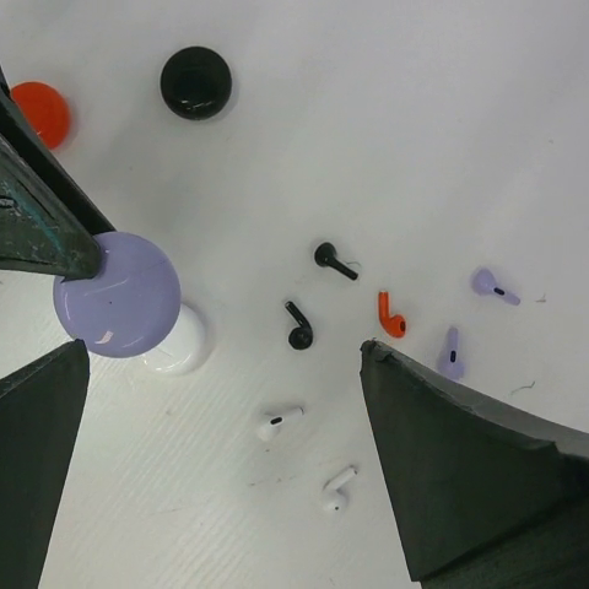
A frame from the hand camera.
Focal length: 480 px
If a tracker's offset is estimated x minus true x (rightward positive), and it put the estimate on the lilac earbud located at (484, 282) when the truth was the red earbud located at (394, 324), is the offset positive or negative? positive
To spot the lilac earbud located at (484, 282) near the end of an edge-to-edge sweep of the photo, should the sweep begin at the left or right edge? left
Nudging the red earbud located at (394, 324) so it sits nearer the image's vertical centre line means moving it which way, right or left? left
